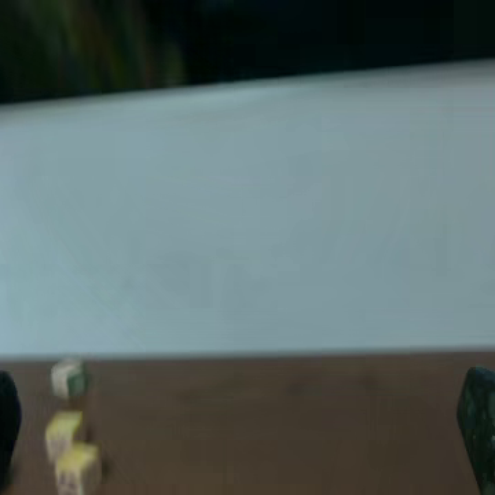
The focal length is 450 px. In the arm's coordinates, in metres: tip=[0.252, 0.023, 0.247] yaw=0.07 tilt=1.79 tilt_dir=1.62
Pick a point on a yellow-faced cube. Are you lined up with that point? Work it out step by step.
Yellow-faced cube: at (79, 466)
Going straight down, the gripper lands: below the image
Gap right in the image ≈ -0.164 m
Gap up in the image ≈ 0.269 m
Image right, in the arm's axes = (cos(yaw), sin(yaw)) = (cos(0.07), sin(0.07)) = (0.998, 0.070)
Image up, in the arm's axes = (-sin(yaw), cos(yaw)) = (-0.070, 0.998)
Move = gap right * image right + gap up * image up = -0.164 * (0.998, 0.070) + 0.269 * (-0.070, 0.998) = (-0.183, 0.257) m
Goal = tip + move = (0.252, 0.023) + (-0.183, 0.257) = (0.069, 0.280) m
Distance to move = sqrt((-0.183)^2 + 0.257^2) = 0.315 m
Lined up (within 0.02 m)? 0.315 >= 0.02, so no
